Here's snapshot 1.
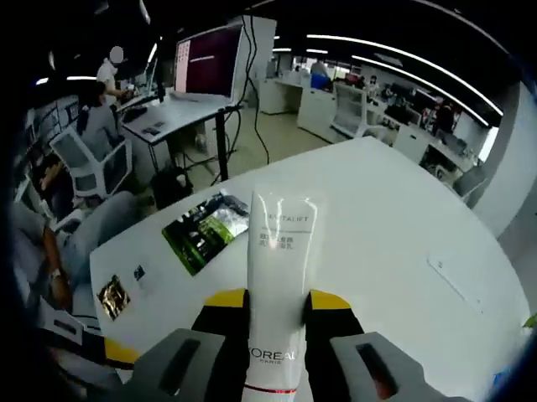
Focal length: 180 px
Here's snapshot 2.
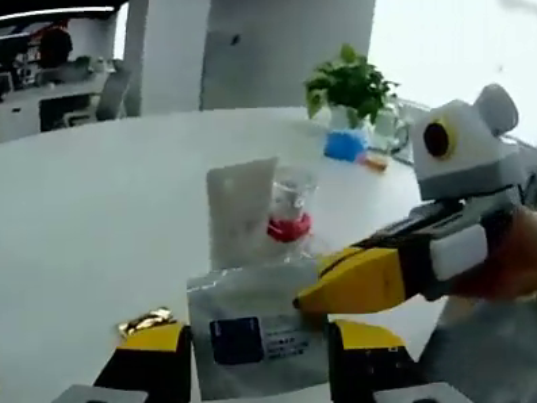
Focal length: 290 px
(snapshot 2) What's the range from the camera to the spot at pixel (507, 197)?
5.0 in, roughly.
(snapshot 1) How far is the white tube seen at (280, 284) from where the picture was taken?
Maybe 4.1 in.
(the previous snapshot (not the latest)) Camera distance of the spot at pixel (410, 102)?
It's about 111.8 in away.
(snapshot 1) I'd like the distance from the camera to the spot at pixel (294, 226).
Somewhere near 4.8 in.
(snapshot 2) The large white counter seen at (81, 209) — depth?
16.8 in, roughly.
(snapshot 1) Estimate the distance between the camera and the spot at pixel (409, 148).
61.8 in, roughly.
